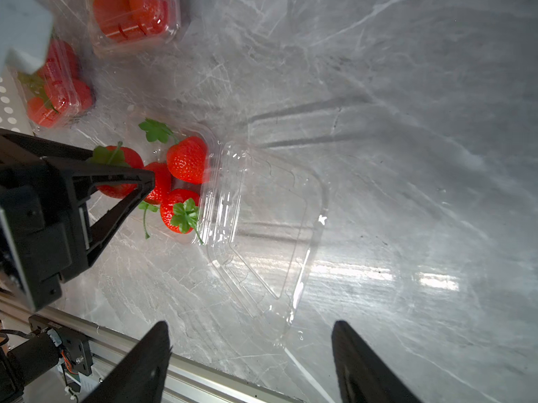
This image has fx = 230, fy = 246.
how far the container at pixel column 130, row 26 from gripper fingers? approx 23.2 centimetres
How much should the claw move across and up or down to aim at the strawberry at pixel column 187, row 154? Adjust 5.5 centimetres left and 3.4 centimetres up.
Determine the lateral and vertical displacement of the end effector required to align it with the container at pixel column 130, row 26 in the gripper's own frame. It's 10.2 centimetres left and 12.3 centimetres up in the gripper's frame.
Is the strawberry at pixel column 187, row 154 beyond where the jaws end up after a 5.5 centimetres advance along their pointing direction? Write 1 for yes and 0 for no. 1
